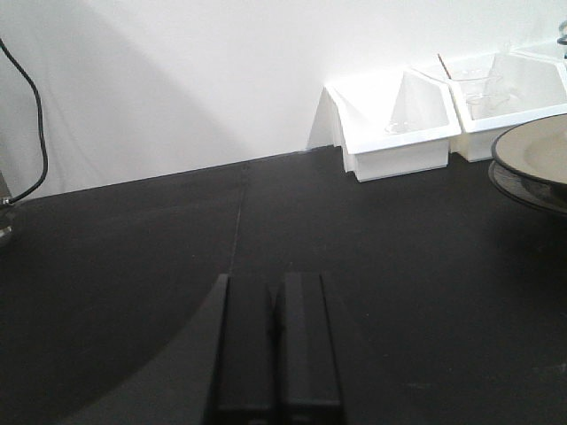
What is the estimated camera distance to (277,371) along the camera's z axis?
80mm

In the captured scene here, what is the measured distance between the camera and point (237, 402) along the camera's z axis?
74 mm

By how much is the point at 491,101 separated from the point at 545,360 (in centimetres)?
57.1

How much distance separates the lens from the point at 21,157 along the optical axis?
2.774ft

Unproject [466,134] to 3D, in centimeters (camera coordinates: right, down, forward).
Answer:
(26.4, -8.1, 60.0)

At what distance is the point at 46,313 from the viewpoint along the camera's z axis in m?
0.489

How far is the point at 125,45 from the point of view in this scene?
0.772m

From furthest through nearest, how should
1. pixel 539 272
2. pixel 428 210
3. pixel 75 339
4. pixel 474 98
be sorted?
pixel 474 98 > pixel 428 210 > pixel 75 339 > pixel 539 272

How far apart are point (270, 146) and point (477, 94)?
1.212 ft

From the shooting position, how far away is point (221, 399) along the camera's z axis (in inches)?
2.92

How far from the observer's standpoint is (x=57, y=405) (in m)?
0.359

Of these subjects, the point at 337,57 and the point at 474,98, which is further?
the point at 337,57

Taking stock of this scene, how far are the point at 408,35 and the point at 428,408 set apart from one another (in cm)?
64.5

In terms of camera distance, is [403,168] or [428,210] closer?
[428,210]

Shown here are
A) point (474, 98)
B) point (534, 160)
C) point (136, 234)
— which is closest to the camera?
point (534, 160)

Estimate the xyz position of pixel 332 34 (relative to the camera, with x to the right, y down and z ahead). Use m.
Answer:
(0.105, -0.276, 0.763)

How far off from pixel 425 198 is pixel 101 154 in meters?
0.602

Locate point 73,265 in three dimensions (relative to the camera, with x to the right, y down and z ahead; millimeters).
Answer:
(-262, 95, 585)

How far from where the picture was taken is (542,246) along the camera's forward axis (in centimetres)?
42.2

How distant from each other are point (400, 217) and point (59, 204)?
24.58 inches

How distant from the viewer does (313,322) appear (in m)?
0.092

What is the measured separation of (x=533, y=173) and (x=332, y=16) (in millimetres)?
461
